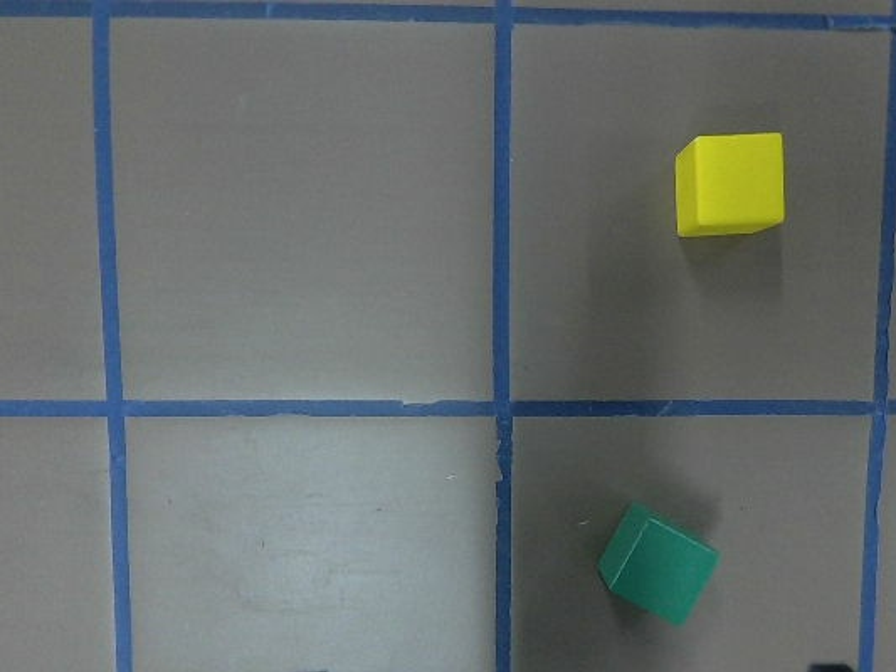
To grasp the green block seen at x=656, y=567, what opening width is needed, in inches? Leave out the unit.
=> 2.4
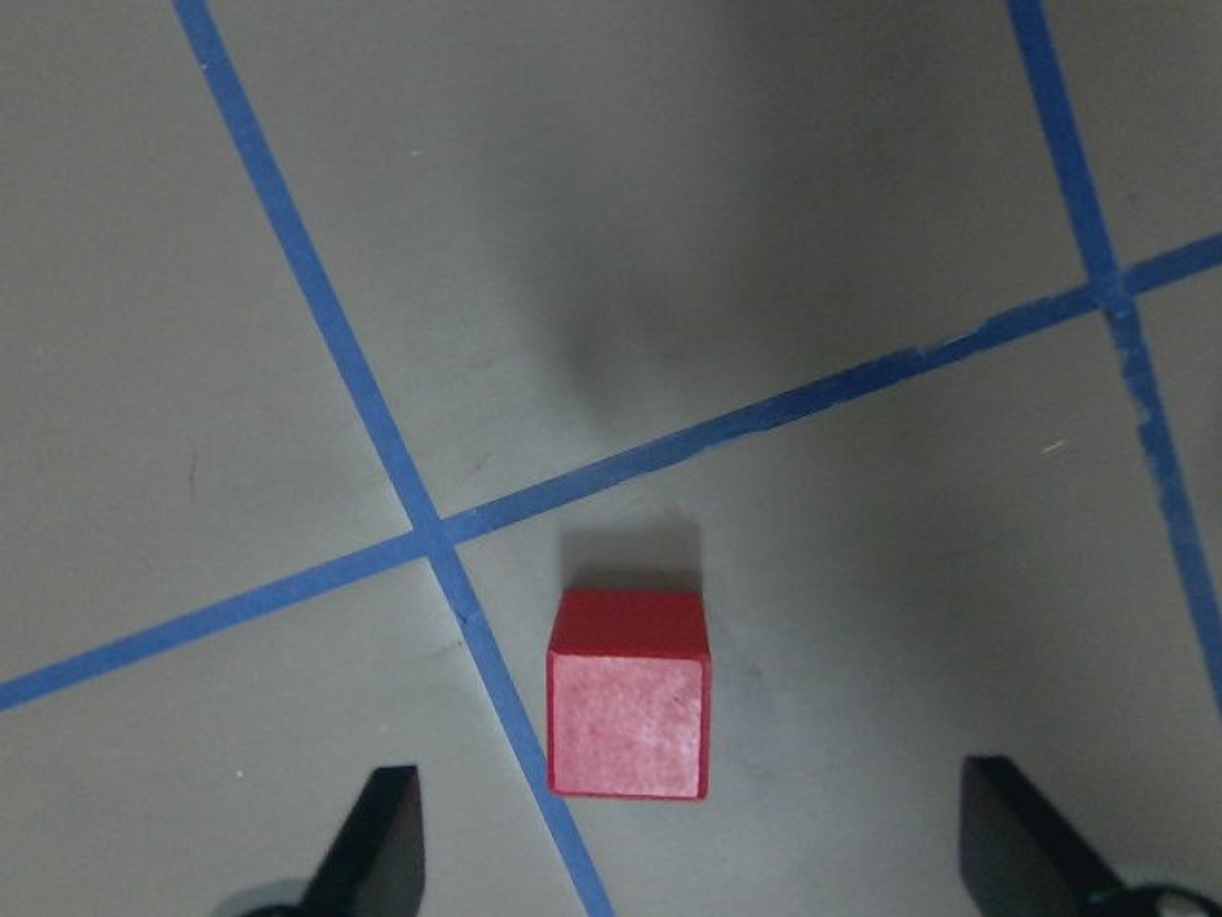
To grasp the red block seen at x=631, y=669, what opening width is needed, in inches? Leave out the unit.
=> 1.9
